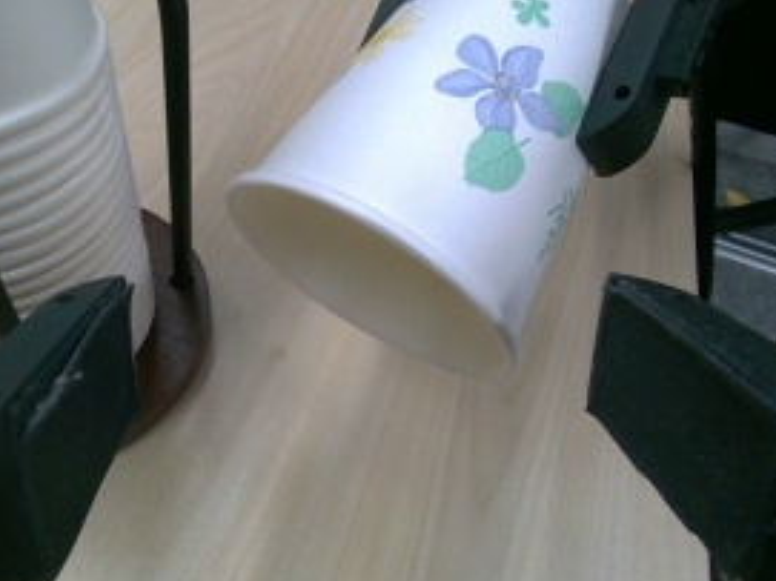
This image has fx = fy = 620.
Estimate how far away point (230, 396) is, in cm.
20.8
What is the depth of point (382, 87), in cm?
11.6
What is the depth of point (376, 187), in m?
0.103
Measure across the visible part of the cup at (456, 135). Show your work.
True size ≈ 5.4 cm
Edge pixels: (327, 88), (580, 181)
Size in pixels = sqrt((580 - 327)^2 + (181 - 88)^2) = 270 px
